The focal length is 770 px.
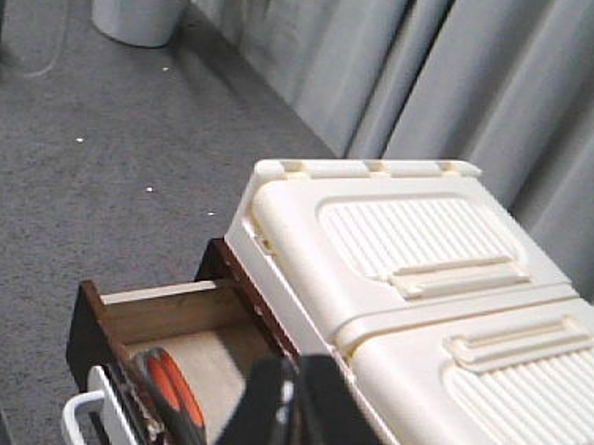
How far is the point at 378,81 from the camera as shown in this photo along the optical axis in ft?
3.838

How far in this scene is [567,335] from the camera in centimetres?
54.6

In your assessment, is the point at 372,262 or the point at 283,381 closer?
the point at 283,381

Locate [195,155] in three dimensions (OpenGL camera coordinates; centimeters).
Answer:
(-14.9, 9.8, -112.8)

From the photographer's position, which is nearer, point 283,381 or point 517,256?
point 283,381

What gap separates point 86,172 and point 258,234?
0.495 meters

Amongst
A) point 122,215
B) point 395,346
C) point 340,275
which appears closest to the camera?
point 395,346

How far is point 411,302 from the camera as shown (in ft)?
1.746

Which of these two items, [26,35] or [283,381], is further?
[26,35]

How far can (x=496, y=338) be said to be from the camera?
520mm

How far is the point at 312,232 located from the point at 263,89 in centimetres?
88.7

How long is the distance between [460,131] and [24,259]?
587 mm

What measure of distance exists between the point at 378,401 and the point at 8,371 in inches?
15.29

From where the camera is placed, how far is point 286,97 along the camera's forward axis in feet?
4.477

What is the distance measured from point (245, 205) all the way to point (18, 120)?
1.951ft

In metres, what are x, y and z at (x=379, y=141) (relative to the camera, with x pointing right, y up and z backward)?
(0.126, 0.124, -1.169)

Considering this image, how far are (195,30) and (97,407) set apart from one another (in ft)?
3.706

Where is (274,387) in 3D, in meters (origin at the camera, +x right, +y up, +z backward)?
(-0.003, -0.021, -0.100)

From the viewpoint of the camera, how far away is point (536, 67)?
896 millimetres

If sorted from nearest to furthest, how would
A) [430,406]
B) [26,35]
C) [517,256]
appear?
[430,406] < [517,256] < [26,35]

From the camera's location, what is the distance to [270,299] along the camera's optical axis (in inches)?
21.90

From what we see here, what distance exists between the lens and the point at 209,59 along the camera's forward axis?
4.690 feet

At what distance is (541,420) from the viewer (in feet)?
1.496
